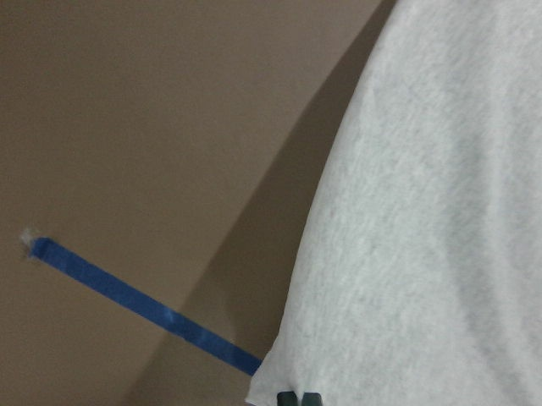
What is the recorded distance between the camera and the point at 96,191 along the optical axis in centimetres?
17.7

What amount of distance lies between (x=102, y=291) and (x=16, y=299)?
3.5 cm

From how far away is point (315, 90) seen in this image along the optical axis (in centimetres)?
19.8

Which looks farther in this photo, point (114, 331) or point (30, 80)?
point (114, 331)

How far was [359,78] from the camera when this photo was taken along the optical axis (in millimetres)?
203

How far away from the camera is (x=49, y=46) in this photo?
164 millimetres

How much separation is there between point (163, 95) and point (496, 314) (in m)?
0.204

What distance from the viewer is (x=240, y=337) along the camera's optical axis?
0.660 ft

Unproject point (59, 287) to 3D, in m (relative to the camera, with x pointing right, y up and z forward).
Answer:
(-0.094, -0.036, 0.175)

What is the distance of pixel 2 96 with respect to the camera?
6.36 inches

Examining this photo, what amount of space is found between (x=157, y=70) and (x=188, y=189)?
0.055 m

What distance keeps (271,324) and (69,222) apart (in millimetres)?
109

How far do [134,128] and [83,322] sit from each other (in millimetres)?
91

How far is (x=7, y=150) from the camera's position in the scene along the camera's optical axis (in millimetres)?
165

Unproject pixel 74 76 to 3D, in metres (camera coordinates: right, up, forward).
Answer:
(-0.084, 0.055, 0.168)

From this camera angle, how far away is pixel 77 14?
0.544ft

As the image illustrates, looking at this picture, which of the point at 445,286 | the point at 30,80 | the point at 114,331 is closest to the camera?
the point at 30,80

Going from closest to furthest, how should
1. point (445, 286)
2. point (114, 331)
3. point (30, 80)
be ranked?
1. point (30, 80)
2. point (114, 331)
3. point (445, 286)

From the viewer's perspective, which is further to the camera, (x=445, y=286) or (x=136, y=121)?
(x=445, y=286)

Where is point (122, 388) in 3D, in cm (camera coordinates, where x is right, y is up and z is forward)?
(-7.1, -8.8, 18.8)

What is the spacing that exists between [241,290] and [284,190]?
0.055m

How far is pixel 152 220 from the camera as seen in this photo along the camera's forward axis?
0.608ft
